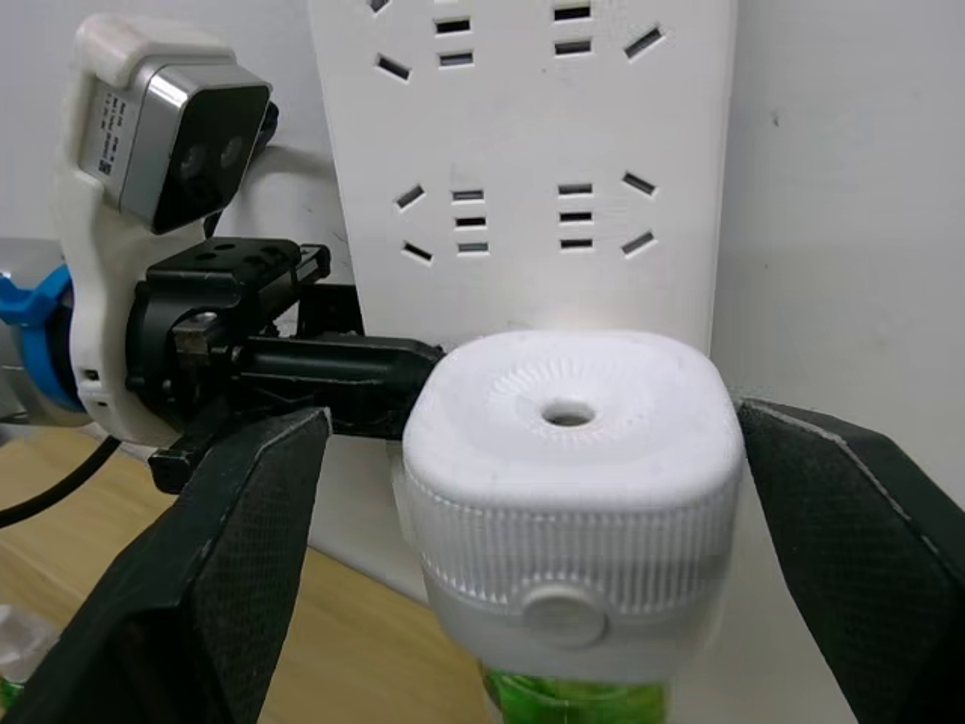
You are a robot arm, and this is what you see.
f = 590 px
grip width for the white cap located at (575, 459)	2.0 inches
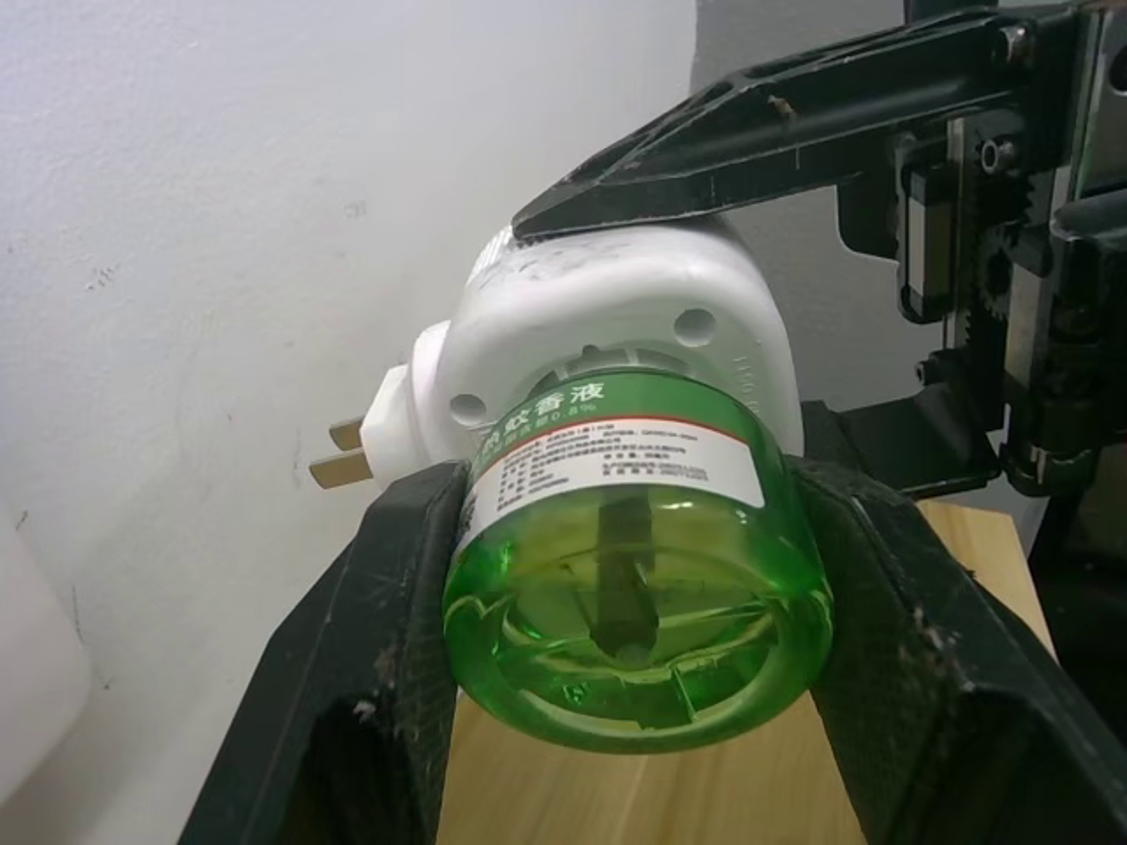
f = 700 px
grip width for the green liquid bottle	1.5 inches
